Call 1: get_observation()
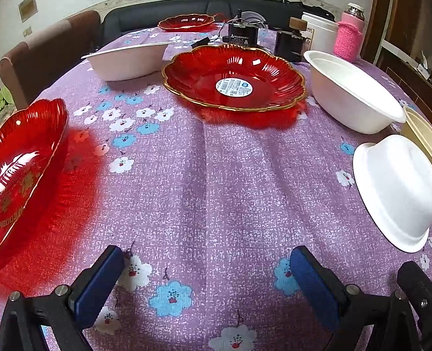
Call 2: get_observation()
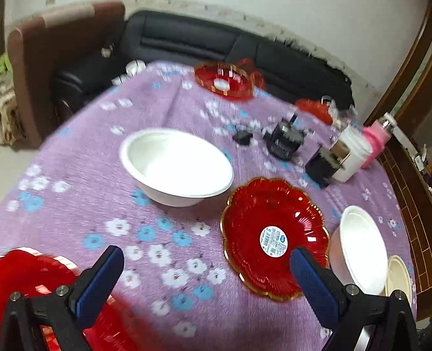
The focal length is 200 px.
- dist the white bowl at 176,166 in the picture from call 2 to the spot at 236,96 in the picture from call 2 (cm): 29.5
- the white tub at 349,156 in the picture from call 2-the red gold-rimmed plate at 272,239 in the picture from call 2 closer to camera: red gold-rimmed plate
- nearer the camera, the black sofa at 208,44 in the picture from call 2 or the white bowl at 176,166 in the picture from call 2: white bowl
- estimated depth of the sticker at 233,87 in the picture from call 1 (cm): 22.1
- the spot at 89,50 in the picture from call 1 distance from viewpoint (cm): 109.8
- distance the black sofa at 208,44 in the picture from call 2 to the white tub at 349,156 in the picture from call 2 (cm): 118.6
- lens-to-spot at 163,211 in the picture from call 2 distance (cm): 22.8
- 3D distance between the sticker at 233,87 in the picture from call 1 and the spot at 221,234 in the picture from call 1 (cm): 17.8
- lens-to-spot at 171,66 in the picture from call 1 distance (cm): 20.8
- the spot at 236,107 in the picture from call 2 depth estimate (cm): 43.9
